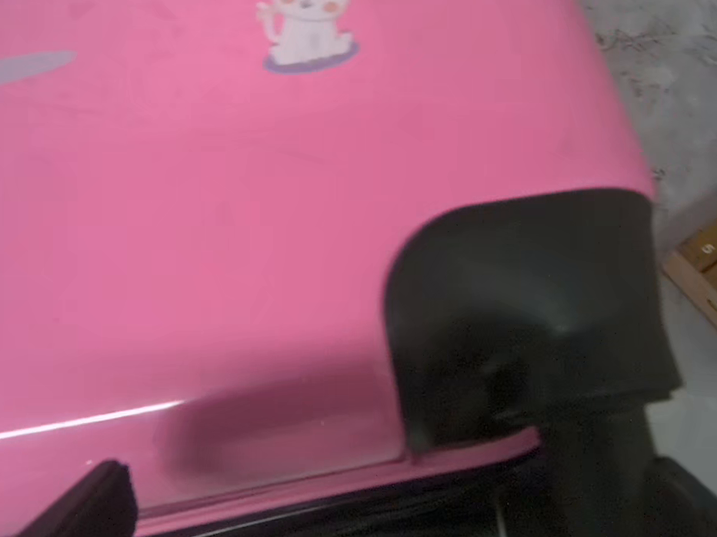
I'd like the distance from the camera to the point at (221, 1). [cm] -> ~14.3 cm
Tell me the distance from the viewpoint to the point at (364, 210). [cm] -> ~11.8 cm
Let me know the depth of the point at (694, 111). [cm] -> ~33.2 cm
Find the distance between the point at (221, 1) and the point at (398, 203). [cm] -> ~7.9 cm
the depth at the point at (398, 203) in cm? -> ~11.8 cm
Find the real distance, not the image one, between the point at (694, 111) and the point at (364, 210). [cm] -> ~32.6 cm
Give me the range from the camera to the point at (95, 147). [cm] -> ~13.2 cm
